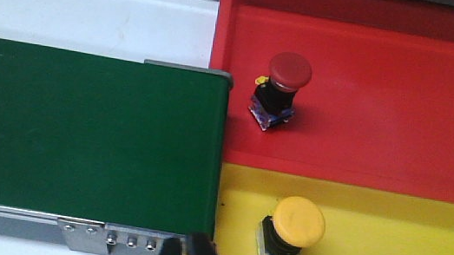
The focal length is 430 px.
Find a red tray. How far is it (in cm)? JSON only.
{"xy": [377, 123], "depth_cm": 44.5}
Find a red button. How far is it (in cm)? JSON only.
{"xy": [290, 68], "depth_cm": 37.2}
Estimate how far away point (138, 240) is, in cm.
30.6
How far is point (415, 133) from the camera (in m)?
0.443
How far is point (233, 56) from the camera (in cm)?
47.6
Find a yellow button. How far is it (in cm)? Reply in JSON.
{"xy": [299, 223], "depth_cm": 30.9}
